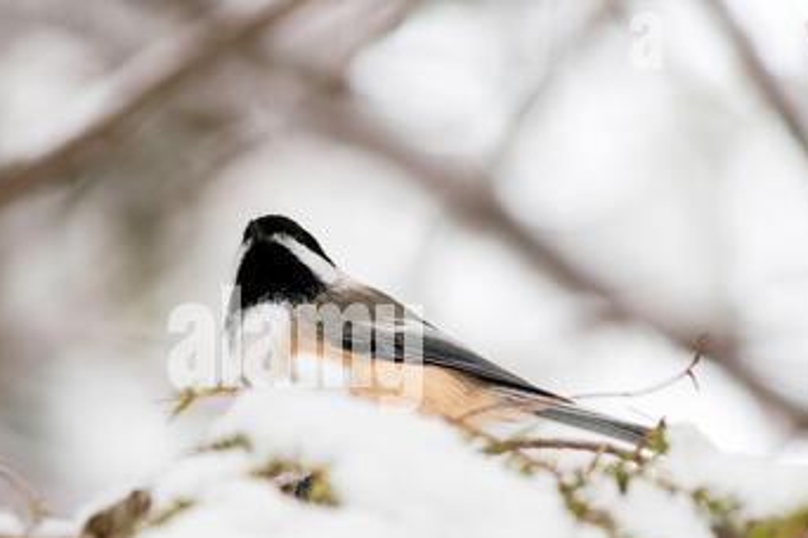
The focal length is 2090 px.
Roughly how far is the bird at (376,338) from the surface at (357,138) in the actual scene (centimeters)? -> 17.2 cm
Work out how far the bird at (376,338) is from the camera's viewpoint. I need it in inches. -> 23.5 in
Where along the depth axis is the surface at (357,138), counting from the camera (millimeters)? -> 751 mm
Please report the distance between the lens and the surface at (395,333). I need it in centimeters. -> 59.8 cm
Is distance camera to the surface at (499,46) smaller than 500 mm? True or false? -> false
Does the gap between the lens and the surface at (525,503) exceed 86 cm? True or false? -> false
